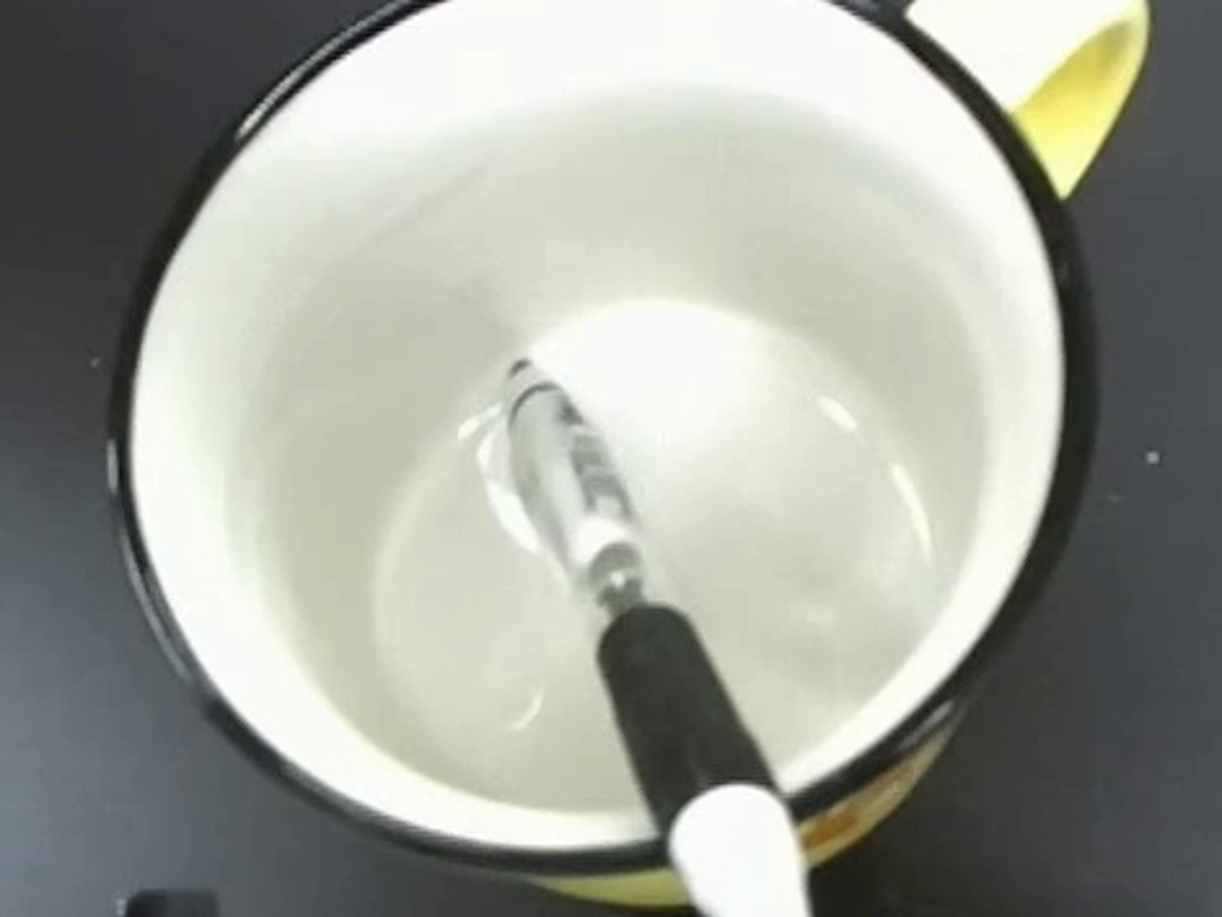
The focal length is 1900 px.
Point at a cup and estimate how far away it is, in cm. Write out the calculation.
Pixel: (645, 169)
Endpoints: (130, 321), (1090, 447)
Size in the image = sqrt((1090 - 130)^2 + (447 - 321)^2) = 968 px
Actual size ≈ 9.5 cm
Depth = focal length * actual size / size in the image = 1900 * 9.5 / 968 = 18.6 cm
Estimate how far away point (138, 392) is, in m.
0.196
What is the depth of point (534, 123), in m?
0.200
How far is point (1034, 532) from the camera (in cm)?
17.1
